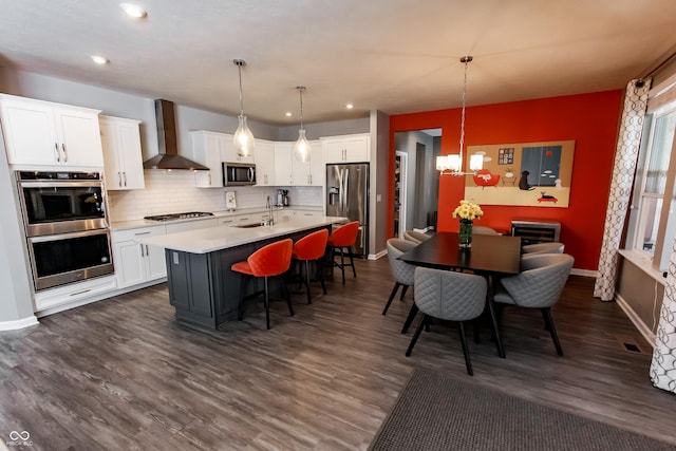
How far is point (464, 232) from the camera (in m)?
3.219
